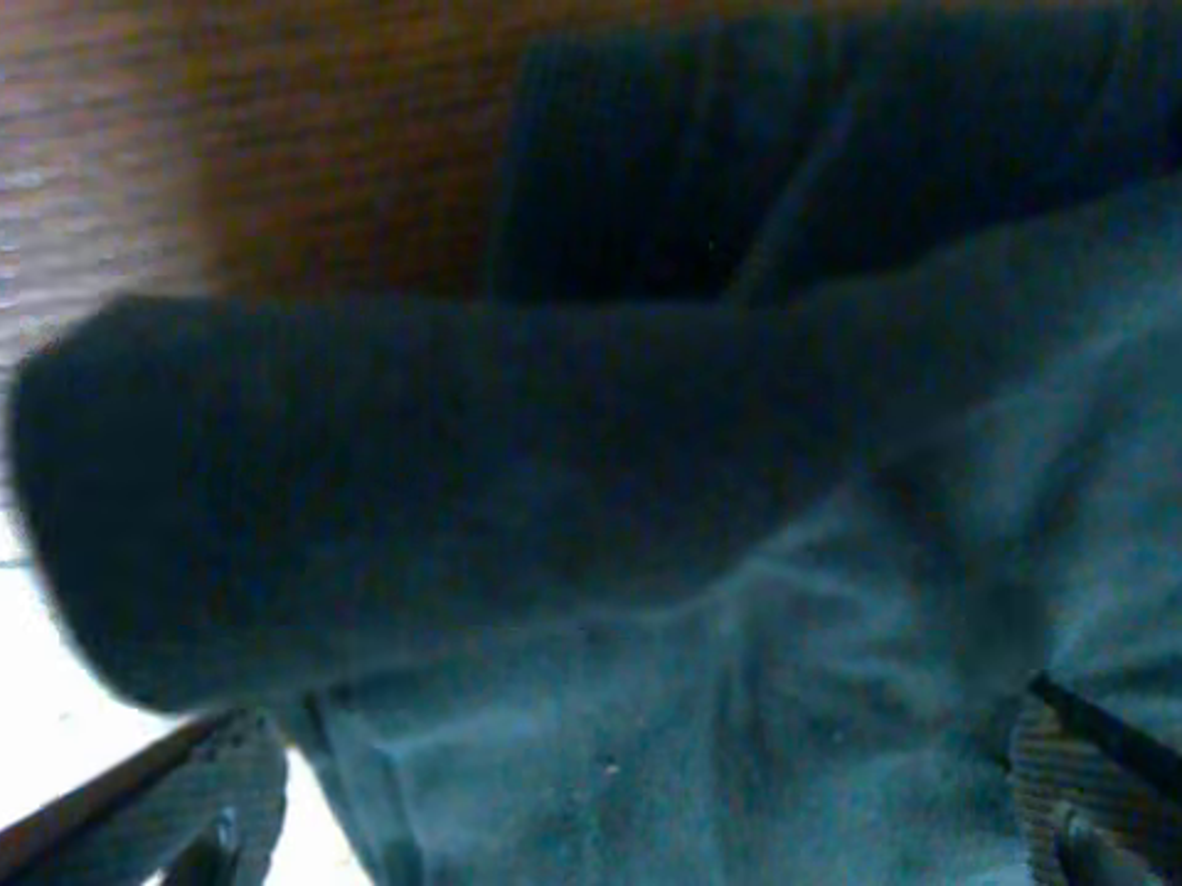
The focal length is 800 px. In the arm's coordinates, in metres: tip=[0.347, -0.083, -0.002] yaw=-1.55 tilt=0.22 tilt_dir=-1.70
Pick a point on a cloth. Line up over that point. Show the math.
Cloth: at (799, 567)
Spot straight below the gripper: (637, 699)
Gap right in the picture ≈ 0.019 m
Gap up in the picture ≈ 0.018 m
Picture right, in the arm's axes = (cos(yaw), sin(yaw)) = (cos(-1.55), sin(-1.55)) = (0.021, -1.000)
Picture up, in the arm's axes = (-sin(yaw), cos(yaw)) = (1.000, 0.021)
Move = gap right × picture right + gap up × picture up = 0.019 × (0.021, -1.000) + 0.018 × (1.000, 0.021) = (0.018, -0.019) m
New position = tip + move = (0.347, -0.083) + (0.018, -0.019) = (0.365, -0.102) m
Distance to move = √(0.018² + (-0.019)²) = 0.026 m
Lined up before the move (within 0.02 m)? 0.026 ≥ 0.02, so no
